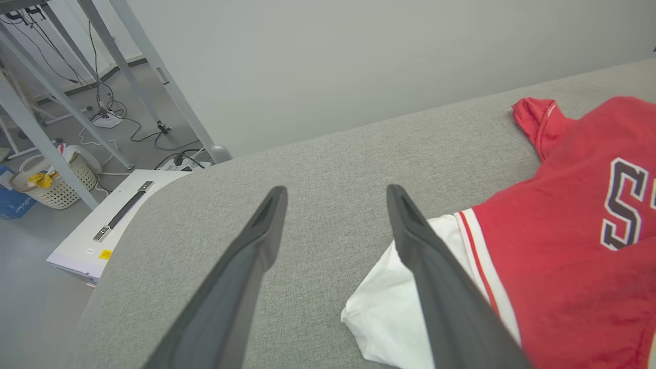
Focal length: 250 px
Query: i need the depth for pixel <81, 136>
Report lengths in inches. Just the number.
Result: 52.8
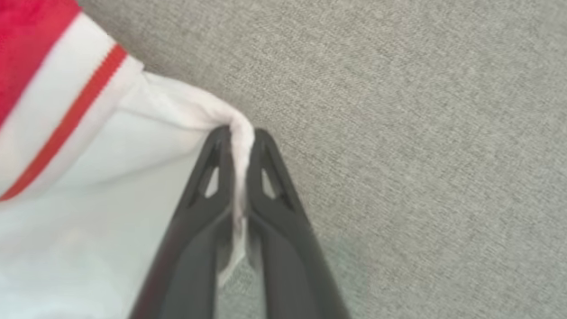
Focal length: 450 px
Query: i need the depth for pixel <280, 19>
Report lengths in inches. Just the number.
Result: 6.1
